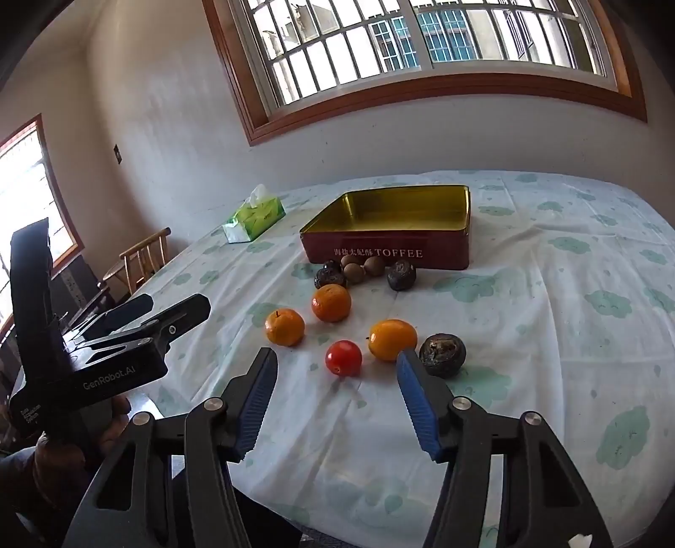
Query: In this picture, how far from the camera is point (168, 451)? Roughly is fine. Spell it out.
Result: sixty millimetres
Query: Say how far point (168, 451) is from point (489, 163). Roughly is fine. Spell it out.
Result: eight hundred sixty-nine millimetres
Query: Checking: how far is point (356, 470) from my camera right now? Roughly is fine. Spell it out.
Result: one hundred forty-four millimetres
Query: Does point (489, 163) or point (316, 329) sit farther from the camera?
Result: point (489, 163)
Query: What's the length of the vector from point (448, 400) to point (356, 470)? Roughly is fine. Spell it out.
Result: one hundred twelve millimetres
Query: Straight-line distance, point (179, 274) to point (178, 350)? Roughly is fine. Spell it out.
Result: three hundred fifteen millimetres
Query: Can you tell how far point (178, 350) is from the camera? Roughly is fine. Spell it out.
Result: three hundred two millimetres
